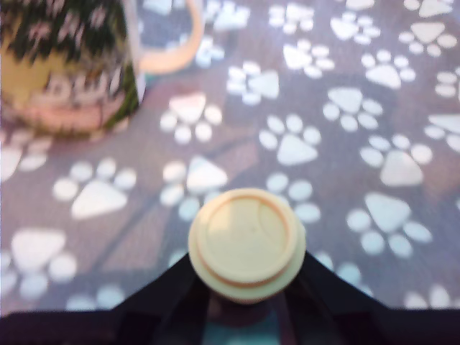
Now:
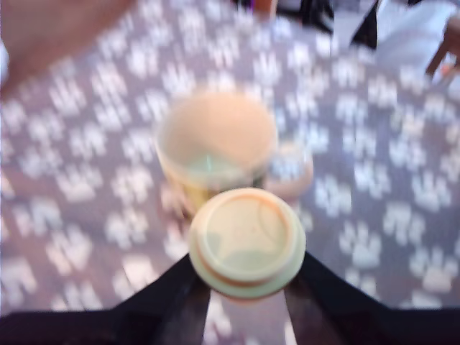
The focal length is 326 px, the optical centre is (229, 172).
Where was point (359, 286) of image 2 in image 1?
[289, 191]
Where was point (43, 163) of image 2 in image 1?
out of view
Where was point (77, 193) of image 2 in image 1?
out of view
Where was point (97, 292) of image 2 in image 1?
out of view
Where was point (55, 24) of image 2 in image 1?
out of view
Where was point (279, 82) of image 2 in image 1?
out of view
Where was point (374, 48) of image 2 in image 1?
out of view
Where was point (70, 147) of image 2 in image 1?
out of view
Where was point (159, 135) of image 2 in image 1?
out of view
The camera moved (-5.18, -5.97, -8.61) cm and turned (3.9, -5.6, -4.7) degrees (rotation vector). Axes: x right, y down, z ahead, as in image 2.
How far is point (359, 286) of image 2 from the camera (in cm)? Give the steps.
In image 1: (289, 191)
Lens distortion: small
With the camera's turn undone = (289, 191) rotated by (-3.9, 5.6, 4.7) degrees = (320, 220)
Parallax in y = 220 − 286 = -66 px
Pixels from centre = 220 − 172 = 48 px
Depth = (focal length × move down − pixels from centre × move ahead) ÷ parallax = (326 × (-5.97) − 48 × (-8.61)) ÷ (-66) = (-1946.22 − (-413.28)) ÷ (-66) = -1532.94 ÷ (-66) = 23.2 cm
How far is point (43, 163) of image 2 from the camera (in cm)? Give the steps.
In image 1: out of view, so can't triangulate
Depth by eye ≈ 29.3 cm
